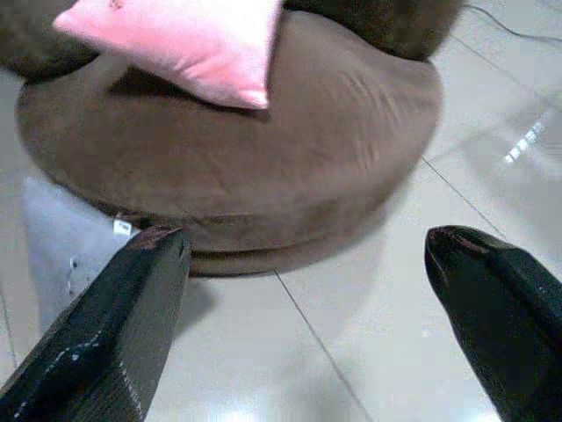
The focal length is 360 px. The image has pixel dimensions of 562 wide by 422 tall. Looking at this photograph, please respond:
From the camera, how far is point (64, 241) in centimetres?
49.1

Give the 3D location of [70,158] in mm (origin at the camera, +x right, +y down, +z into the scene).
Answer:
(-306, -73, 524)

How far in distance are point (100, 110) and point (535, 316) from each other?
1.981 feet

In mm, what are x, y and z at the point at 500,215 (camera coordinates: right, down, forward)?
(552, 19, 881)

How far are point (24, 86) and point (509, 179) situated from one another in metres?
1.111

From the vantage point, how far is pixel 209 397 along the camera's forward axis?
0.664 metres

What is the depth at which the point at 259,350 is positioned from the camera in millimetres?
713

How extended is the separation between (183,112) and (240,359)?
47.6 cm

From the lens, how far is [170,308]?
0.287 ft

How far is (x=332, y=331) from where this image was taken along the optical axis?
733 millimetres

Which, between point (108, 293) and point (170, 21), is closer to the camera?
point (108, 293)

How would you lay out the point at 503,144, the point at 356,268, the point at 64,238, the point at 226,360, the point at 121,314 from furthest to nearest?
the point at 503,144, the point at 356,268, the point at 226,360, the point at 64,238, the point at 121,314

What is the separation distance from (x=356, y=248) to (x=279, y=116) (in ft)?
1.387

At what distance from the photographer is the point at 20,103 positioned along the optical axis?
1.991ft

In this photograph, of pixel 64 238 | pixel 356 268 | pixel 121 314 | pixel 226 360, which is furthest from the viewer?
pixel 356 268

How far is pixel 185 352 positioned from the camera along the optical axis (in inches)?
27.84

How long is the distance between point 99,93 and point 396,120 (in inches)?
18.65

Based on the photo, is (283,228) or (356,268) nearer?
(283,228)

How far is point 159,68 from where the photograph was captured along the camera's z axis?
47.2 cm

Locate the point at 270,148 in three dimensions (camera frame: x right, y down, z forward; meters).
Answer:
(-0.012, -0.086, 0.511)

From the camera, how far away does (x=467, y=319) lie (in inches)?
3.30

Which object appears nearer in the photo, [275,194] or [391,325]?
[275,194]

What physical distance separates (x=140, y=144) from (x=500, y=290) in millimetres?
512
